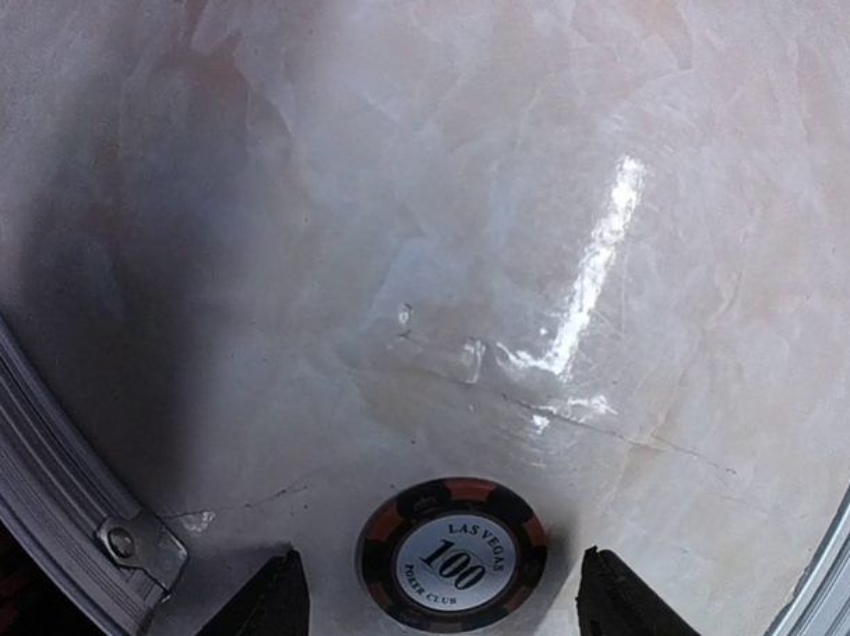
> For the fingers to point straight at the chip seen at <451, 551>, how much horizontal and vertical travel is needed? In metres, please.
In its own frame, the gripper should go toward the chip seen at <451, 551> by 0.002 metres to the right and 0.002 metres up.
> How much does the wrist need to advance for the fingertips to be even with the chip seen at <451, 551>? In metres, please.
Depth-wise, along the approach, the chip seen at <451, 551> lies in front of the fingers by 0.006 metres.
